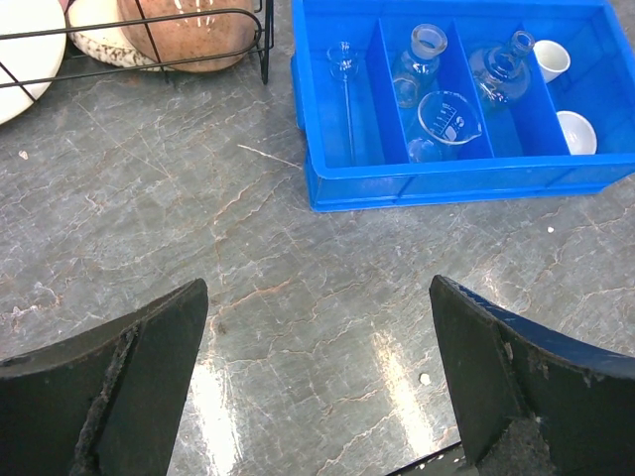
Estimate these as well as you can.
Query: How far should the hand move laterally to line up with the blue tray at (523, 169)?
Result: 0.172 m to the right
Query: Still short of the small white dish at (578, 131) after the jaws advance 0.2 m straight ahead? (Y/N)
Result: Y
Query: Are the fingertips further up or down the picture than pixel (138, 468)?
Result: up
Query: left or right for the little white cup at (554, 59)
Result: right
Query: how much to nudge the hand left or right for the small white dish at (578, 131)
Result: 0.284 m to the right
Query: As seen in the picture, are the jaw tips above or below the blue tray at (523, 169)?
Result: below
